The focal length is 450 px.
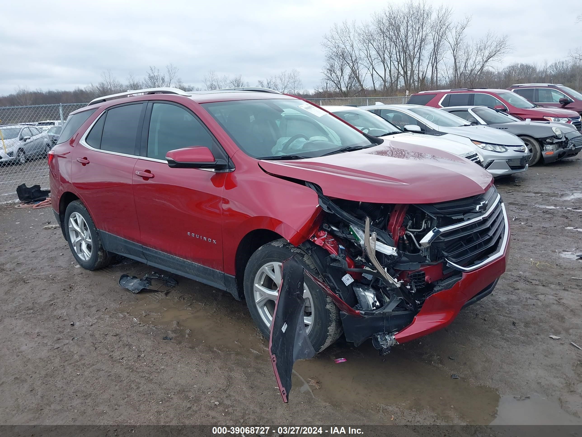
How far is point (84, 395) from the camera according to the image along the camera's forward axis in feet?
9.83

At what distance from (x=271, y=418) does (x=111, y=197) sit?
285 cm

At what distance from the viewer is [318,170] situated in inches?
122

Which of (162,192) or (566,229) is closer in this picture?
(162,192)

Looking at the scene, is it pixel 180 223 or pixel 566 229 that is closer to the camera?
pixel 180 223

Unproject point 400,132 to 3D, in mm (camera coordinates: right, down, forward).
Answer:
(2017, -1577, 8242)

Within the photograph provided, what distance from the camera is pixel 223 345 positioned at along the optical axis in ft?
11.6

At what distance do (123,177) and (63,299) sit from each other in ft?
4.68

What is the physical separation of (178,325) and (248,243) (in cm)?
108

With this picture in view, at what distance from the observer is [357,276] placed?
2945 millimetres

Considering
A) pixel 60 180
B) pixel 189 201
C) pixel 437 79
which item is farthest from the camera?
pixel 437 79

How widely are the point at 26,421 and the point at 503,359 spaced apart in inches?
124

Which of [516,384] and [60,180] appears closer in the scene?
[516,384]

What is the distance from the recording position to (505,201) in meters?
7.74

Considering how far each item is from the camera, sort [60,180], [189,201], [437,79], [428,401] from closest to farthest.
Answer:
[428,401] < [189,201] < [60,180] < [437,79]

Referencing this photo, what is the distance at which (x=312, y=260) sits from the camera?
298 cm

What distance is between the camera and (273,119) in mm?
4020

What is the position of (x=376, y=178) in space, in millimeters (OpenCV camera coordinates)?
(562, -262, 2936)

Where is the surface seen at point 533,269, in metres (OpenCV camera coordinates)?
(2.52, 0.53, 4.66)

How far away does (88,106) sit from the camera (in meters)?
5.35

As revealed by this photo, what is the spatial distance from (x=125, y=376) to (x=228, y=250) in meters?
1.14

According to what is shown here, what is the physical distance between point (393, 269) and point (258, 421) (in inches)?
48.3

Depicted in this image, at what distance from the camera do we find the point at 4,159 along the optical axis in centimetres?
1362
